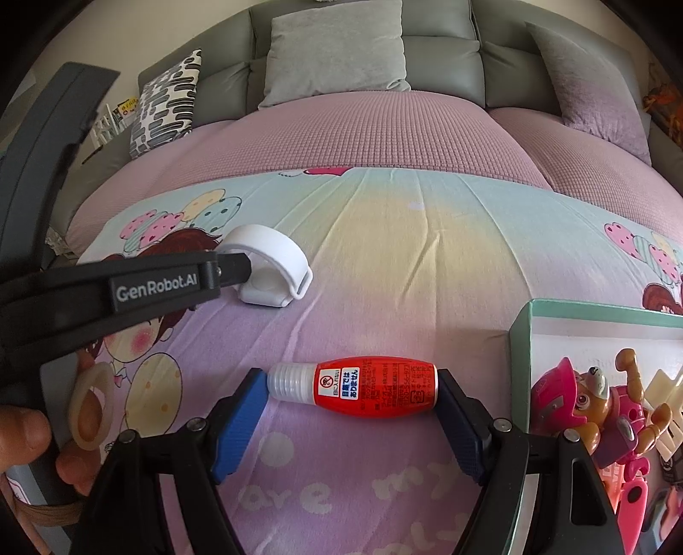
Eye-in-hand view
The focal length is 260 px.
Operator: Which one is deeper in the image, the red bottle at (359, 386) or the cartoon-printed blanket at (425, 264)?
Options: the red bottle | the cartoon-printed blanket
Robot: the cartoon-printed blanket
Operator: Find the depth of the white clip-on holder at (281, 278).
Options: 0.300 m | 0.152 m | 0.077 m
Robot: 0.152 m
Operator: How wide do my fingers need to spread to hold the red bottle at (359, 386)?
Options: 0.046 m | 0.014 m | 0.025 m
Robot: 0.025 m
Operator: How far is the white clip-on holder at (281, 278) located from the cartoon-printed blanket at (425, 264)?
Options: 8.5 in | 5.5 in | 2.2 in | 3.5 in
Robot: 3.5 in
